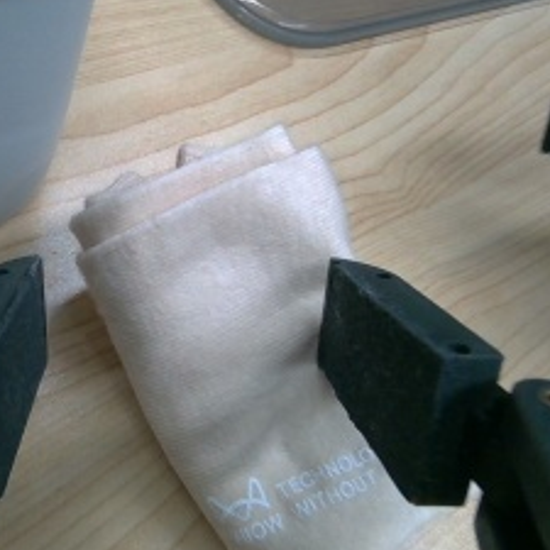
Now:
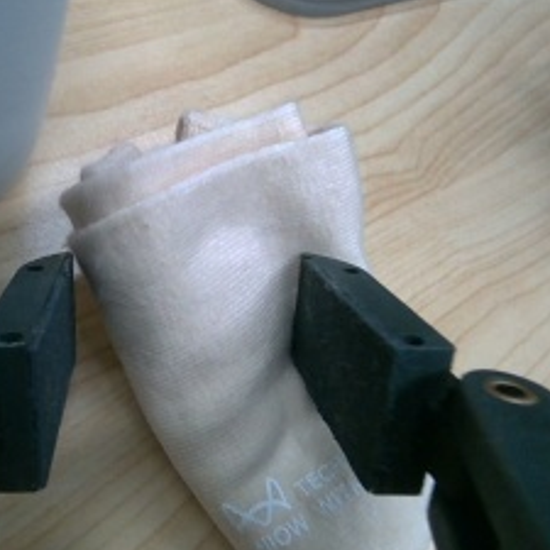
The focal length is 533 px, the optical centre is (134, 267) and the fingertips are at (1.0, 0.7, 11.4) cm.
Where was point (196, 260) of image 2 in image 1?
[181, 281]
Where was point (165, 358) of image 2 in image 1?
[154, 367]
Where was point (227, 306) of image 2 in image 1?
[211, 322]
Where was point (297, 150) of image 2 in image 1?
[282, 168]
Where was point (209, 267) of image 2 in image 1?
[192, 287]
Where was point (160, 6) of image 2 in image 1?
[164, 37]
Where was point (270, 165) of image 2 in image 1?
[258, 185]
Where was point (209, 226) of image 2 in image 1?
[199, 249]
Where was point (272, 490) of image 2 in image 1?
[253, 489]
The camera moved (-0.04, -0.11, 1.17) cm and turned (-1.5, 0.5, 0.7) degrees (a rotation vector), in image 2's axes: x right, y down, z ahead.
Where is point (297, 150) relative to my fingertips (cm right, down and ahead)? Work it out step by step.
In image 1: (282, 168)
Lens distortion: small
Without the rotation = (282, 168) rotated by (1.5, -0.5, -0.7) degrees = (276, 152)
Parallax in x = 276 − 297 = -21 px
Pixels from centre = 276 − 134 = 142 px
Depth = (focal length × move right − pixels from centre × move ahead) ÷ parallax = (533 × (-0.04) − 142 × 1.17) ÷ (-21) = (-21.32 − 166.14) ÷ (-21) = -187.46 ÷ (-21) = 8.9 cm
Right of the camera = (x − centre x) × depth ÷ focal length = (297 − 134) × 8.9 ÷ 533 = 2.7 cm
Down from the camera = (y − centre y) × depth ÷ focal length = (150 − 267) × 8.9 ÷ 533 = -2.0 cm
From the fingertips = (right, down, depth) − fingertips = (2.7, -2.0, 8.9) − (1.0, 0.7, 11.4) = (1.7, -2.7, -2.5) cm
Would the fingertips close on that exact spot? no
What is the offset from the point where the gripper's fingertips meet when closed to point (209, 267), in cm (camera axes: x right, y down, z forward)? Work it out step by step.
In image 1: (192, 287)
Lens distortion: too large to triangulate
Estimated depth ≈ 8.8 cm
Right of the camera = (x − centre x) × depth ÷ focal length = (209 − 134) × 8.8 ÷ 533 = 1.2 cm
Down from the camera = (y − centre y) × depth ÷ focal length = (267 − 267) × 8.8 ÷ 533 = 0.0 cm
From the fingertips = (right, down, depth) − fingertips = (1.2, 0.0, 8.8) − (1.0, 0.7, 11.4) = (0.2, -0.7, -2.6) cm
Would the fingertips close on that exact spot? maybe
